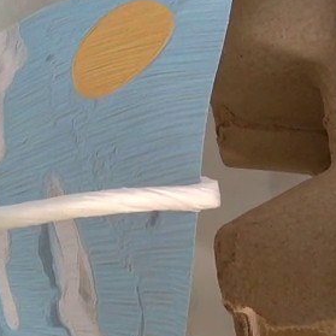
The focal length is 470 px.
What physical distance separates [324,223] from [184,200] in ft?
0.102

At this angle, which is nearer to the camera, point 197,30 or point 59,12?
point 197,30

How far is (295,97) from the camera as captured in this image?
0.449 ft

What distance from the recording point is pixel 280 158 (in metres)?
0.158

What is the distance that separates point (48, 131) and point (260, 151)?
70mm

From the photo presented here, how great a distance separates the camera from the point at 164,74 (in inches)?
4.21

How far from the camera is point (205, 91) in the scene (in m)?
0.101

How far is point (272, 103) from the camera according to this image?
143 millimetres

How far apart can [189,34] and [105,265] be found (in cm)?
6.0

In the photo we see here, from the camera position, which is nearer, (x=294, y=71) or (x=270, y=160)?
(x=294, y=71)

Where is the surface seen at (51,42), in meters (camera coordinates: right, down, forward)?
(-0.032, -0.035, 0.134)

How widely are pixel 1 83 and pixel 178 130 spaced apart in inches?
2.96

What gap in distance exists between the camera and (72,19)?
0.129m

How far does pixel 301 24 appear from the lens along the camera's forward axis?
126 mm

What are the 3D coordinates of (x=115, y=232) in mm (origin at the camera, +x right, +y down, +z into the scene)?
(-13, 16, 116)

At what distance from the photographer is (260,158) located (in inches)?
6.36

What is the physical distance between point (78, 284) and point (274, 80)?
0.080m

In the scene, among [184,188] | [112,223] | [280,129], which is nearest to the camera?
[184,188]

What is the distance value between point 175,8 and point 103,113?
30 millimetres

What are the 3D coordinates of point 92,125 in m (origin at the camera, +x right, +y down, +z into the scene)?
(-0.019, -0.010, 0.119)

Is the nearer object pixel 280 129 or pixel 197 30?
pixel 197 30

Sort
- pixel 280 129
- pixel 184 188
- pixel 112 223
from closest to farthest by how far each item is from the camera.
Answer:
pixel 184 188
pixel 112 223
pixel 280 129

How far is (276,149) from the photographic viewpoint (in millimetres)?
157
